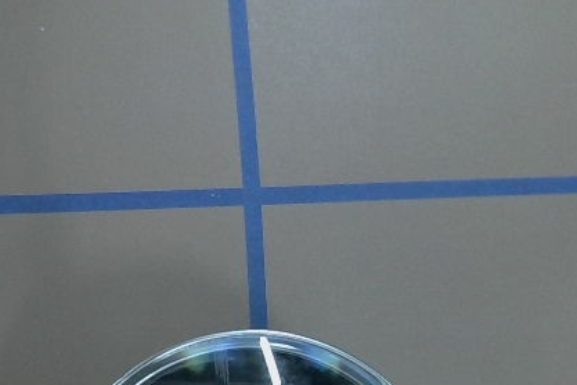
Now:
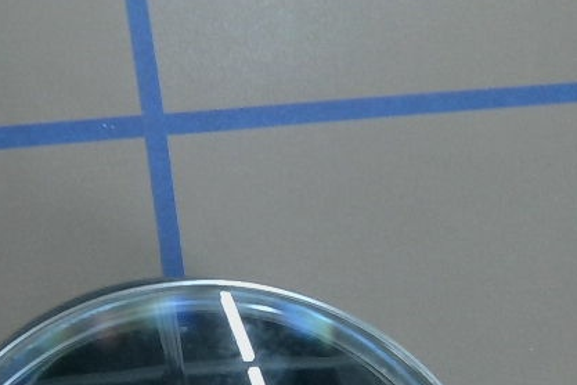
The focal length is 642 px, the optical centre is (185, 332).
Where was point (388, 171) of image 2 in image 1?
[443, 243]
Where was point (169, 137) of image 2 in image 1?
[263, 207]
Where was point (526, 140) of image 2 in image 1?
[565, 223]
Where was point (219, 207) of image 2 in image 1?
[300, 265]
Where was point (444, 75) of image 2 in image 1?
[497, 165]
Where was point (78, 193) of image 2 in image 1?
[187, 248]
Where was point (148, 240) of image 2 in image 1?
[240, 289]
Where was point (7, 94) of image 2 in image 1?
[137, 167]
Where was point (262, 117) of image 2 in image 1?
[340, 193]
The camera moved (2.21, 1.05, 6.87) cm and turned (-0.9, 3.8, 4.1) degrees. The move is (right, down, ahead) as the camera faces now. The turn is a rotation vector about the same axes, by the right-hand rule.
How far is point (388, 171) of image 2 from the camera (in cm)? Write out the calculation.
Match in image 1: (443, 243)
Lens distortion: small
With the camera's turn undone = (443, 243) rotated by (0.9, -3.8, -4.1) degrees = (388, 219)
Parallax in y = 219 − 171 = 48 px
Pixels from centre = 219 − 332 = -113 px
Depth = (focal length × move down − pixels from centre × move ahead) / parallax = (642 × 1.05 − (-113) × 6.87) / 48 = (674.1 − (-776.31)) / 48 = 1450.41 / 48 = 30.2 cm
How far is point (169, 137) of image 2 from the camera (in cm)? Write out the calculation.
Match in image 1: (263, 207)
Lens distortion: small
With the camera's turn undone = (263, 207) rotated by (0.9, -3.8, -4.1) degrees = (211, 193)
Parallax in y = 193 − 137 = 56 px
Pixels from centre = 193 − 332 = -139 px
Depth = (focal length × move down − pixels from centre × move ahead) / parallax = (642 × 1.05 − (-139) × 6.87) / 56 = (674.1 − (-954.93)) / 56 = 1629.03 / 56 = 29.1 cm
